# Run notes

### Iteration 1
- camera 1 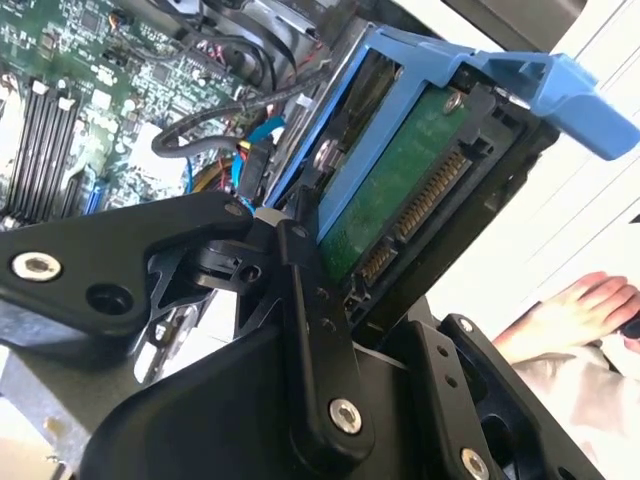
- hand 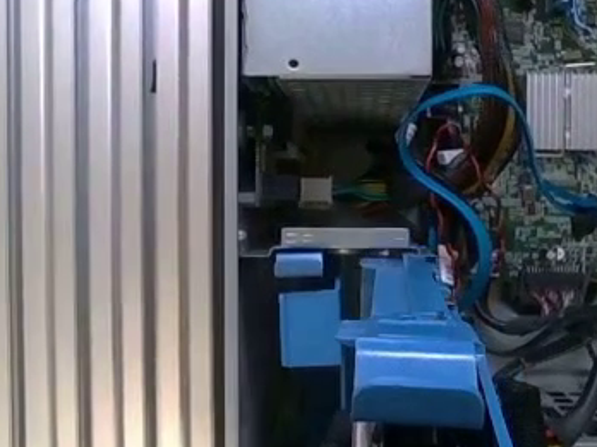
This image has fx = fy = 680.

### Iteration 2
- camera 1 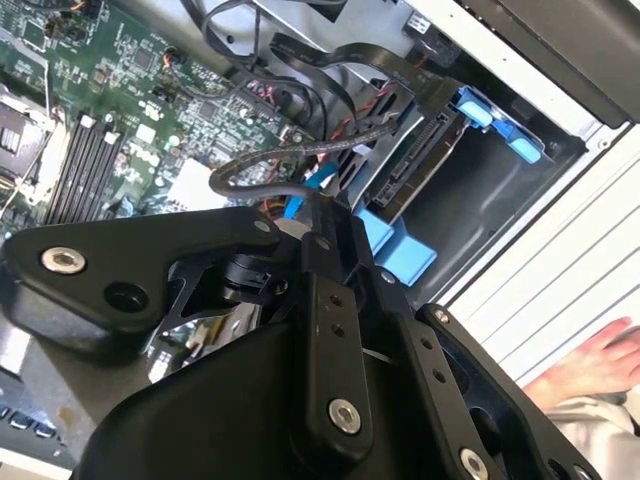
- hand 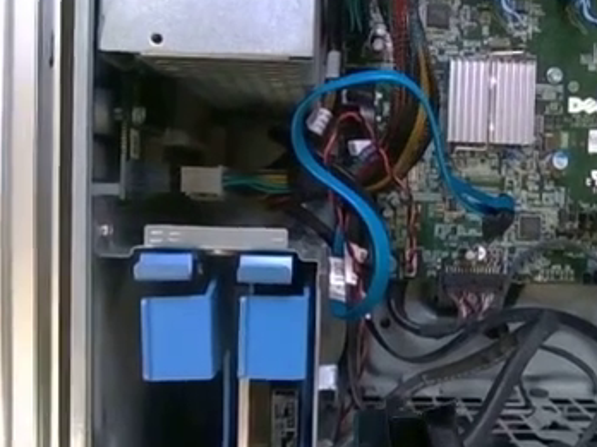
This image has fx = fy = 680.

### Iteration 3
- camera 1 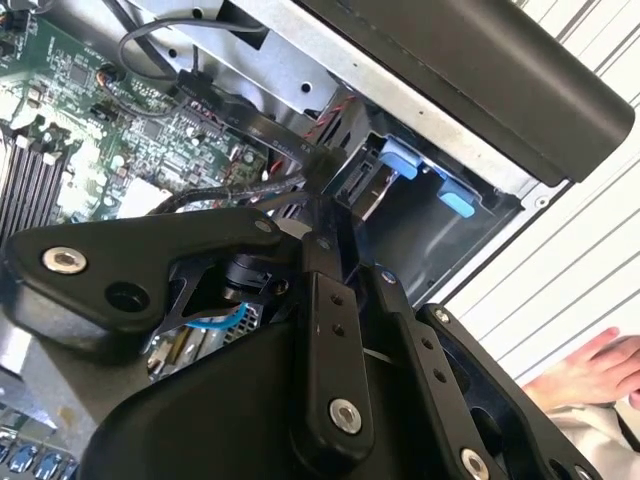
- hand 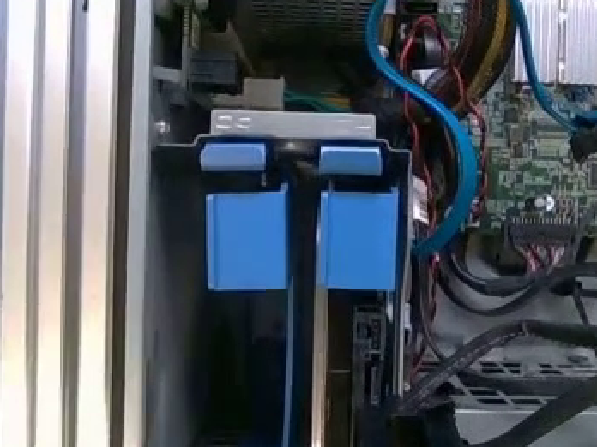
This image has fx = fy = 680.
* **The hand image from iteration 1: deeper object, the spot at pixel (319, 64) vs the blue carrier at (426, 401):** The spot at pixel (319, 64)
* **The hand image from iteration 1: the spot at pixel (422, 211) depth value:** 317 mm
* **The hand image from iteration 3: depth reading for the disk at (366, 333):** 186 mm
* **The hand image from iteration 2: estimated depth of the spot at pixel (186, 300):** 211 mm
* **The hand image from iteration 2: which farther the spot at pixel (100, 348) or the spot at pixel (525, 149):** The spot at pixel (525, 149)
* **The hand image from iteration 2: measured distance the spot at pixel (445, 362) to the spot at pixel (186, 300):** 187 mm
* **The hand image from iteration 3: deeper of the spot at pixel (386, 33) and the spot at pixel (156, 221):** The spot at pixel (386, 33)
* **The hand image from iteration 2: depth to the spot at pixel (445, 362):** 353 mm
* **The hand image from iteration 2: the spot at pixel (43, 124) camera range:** 364 mm
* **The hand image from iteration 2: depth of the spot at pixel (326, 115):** 303 mm
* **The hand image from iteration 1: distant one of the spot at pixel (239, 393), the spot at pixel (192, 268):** The spot at pixel (192, 268)
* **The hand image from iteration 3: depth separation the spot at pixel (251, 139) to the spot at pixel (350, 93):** 128 mm
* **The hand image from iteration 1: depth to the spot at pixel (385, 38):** 222 mm
